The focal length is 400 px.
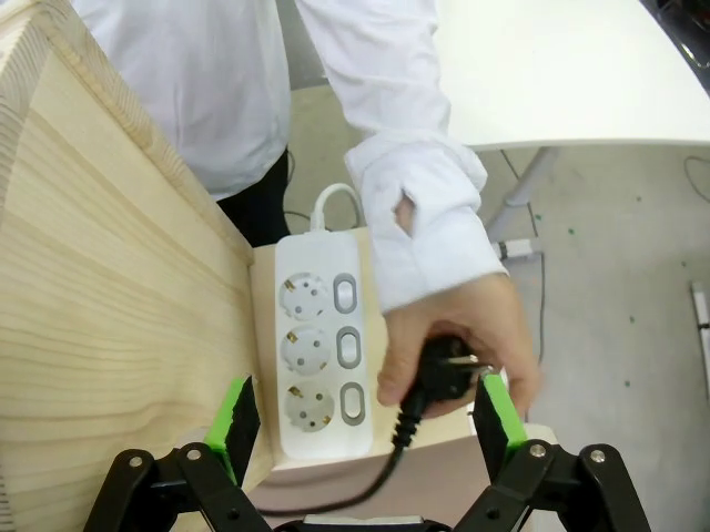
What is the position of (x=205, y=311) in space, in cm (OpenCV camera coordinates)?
(-9.1, 2.2, 23.1)

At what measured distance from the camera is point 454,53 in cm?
50.1

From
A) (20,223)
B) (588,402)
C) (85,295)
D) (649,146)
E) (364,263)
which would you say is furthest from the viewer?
(649,146)

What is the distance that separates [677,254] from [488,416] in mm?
1813

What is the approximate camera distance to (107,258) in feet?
0.43

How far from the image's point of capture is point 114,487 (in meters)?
0.07

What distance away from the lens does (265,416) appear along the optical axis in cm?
31.4

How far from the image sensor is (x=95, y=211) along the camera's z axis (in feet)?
0.42

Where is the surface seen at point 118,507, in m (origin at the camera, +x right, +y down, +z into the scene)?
(-0.053, 0.052, 0.067)

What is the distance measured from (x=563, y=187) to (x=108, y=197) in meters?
1.62

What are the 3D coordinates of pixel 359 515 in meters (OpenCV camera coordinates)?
(0.004, 0.231, 0.337)

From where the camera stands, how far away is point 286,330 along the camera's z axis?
30.6 cm

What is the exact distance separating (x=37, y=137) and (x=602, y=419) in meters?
1.56

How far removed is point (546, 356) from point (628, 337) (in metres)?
0.37

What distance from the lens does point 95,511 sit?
0.06 meters

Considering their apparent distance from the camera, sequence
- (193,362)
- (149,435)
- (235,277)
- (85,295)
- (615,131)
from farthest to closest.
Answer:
(615,131), (235,277), (193,362), (149,435), (85,295)

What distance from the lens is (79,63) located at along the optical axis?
0.361 feet

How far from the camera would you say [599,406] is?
1.18 meters

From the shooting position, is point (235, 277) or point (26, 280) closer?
point (26, 280)

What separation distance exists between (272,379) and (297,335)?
52mm

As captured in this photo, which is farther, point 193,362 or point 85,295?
point 193,362

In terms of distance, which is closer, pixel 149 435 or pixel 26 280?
pixel 26 280

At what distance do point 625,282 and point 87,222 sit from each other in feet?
5.39
